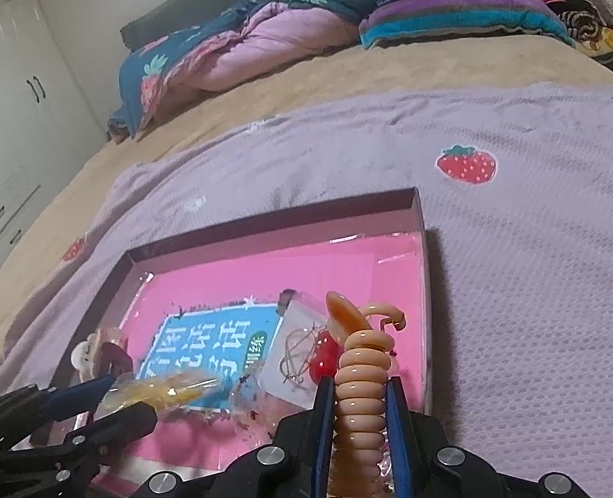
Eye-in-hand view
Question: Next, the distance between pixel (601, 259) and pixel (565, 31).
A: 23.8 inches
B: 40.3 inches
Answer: B: 40.3 inches

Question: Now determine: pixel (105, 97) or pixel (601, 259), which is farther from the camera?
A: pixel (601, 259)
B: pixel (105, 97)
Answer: B: pixel (105, 97)

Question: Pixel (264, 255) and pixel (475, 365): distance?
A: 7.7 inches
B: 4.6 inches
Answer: A: 7.7 inches

